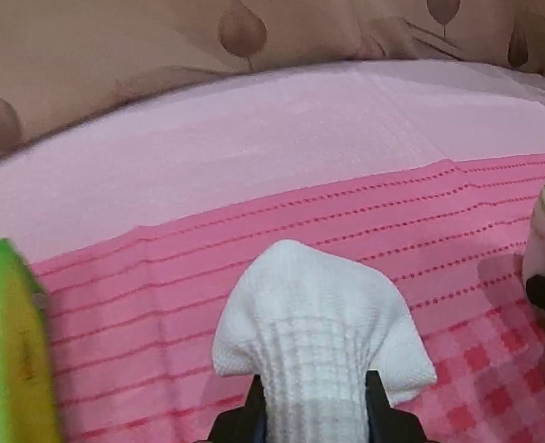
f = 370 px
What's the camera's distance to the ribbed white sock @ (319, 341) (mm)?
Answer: Roughly 101 mm.
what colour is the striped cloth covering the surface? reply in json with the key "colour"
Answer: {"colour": "pink"}
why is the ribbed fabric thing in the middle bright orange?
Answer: it isn't orange, it's white.
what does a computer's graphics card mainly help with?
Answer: rendering images and video
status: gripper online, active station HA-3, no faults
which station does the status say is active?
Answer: the active station is HA-3.
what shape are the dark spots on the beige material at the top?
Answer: like teardrops
